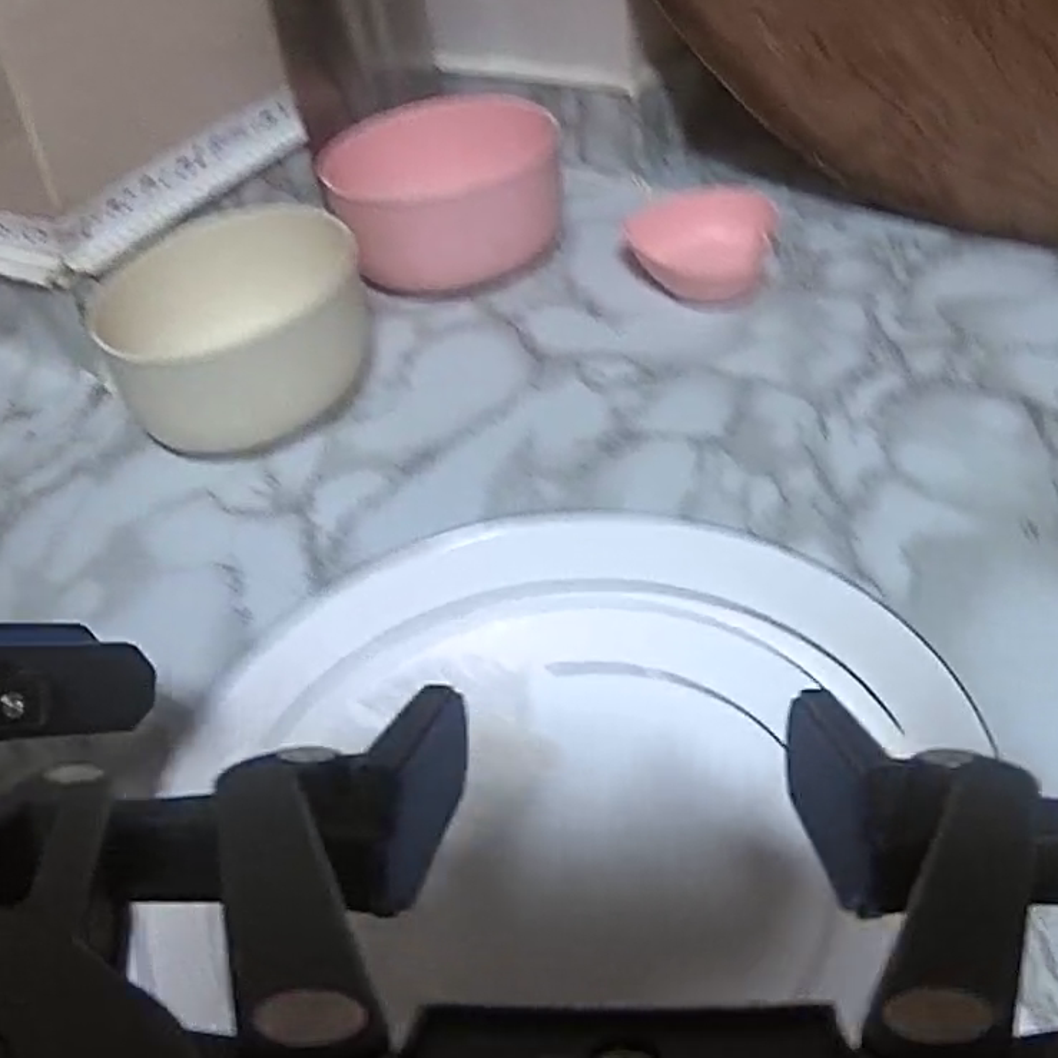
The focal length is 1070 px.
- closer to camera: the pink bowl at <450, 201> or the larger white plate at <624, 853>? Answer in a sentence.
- That's the larger white plate.
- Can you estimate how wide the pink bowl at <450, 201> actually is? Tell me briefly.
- About 9.6 cm across.
